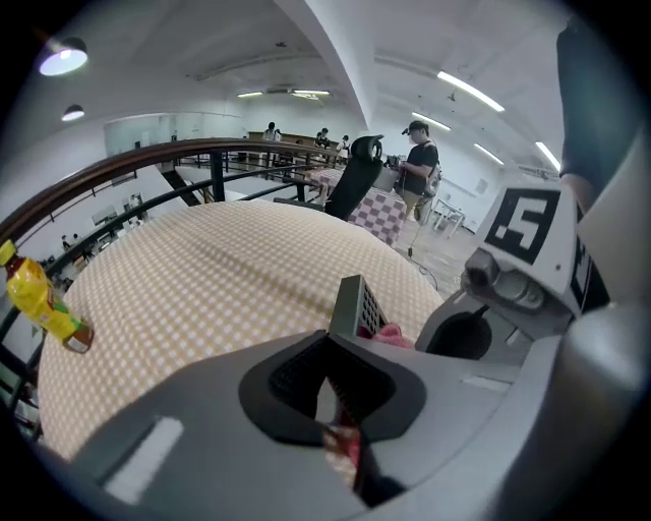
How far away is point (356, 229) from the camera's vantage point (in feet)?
1.721

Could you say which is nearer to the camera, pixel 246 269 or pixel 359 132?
pixel 246 269

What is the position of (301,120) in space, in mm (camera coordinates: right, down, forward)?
(-918, -5475, 4964)

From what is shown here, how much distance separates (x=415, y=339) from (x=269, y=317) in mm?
275

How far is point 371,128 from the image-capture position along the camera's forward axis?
16.056ft

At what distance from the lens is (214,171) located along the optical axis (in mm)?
667

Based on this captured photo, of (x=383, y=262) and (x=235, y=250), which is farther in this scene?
(x=383, y=262)

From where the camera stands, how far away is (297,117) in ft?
16.066

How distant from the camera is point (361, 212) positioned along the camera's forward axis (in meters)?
1.380

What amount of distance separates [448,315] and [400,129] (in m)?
7.239

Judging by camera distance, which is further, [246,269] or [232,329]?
[246,269]

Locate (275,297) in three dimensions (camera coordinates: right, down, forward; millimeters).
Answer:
(-88, 76, 261)

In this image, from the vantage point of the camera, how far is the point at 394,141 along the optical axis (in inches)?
191.74

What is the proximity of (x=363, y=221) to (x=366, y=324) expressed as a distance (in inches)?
54.06

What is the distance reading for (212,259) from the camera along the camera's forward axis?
0.289m

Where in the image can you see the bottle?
(40, 300)

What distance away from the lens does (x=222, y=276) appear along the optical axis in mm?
266

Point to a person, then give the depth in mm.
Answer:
(419,172), 1328 mm

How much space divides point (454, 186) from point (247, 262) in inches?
264.94
